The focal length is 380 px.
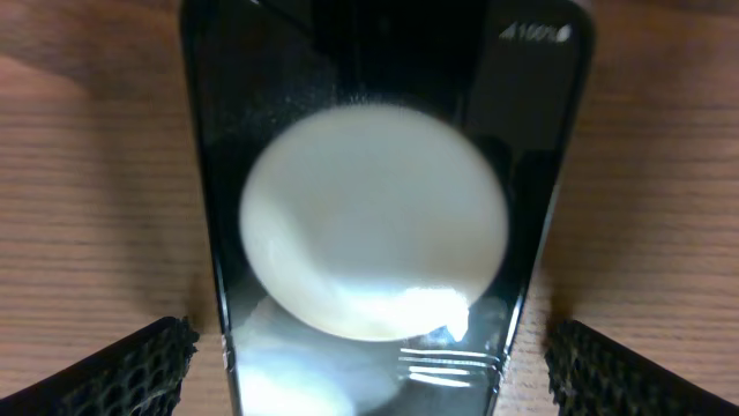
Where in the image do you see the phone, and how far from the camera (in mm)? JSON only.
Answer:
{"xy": [370, 231], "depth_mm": 77}

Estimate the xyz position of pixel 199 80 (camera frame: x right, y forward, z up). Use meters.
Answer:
(-0.032, 0.068, 0.023)

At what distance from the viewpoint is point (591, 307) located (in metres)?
0.09

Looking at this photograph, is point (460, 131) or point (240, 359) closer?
point (460, 131)

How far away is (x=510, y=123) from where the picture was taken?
70 mm

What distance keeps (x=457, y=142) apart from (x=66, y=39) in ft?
0.26

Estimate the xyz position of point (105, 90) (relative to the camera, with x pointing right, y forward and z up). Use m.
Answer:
(-0.054, 0.076, 0.024)

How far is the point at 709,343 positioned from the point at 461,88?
0.310ft

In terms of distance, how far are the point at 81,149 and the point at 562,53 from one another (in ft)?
0.33

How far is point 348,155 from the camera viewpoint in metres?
0.07

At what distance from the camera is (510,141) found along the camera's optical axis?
7.1 cm

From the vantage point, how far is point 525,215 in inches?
3.08

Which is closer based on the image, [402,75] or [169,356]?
[402,75]

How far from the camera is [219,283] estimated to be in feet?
0.28

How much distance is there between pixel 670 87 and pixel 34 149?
5.22 inches

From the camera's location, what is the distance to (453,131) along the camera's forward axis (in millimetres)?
69

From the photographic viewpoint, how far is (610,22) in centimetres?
6.8
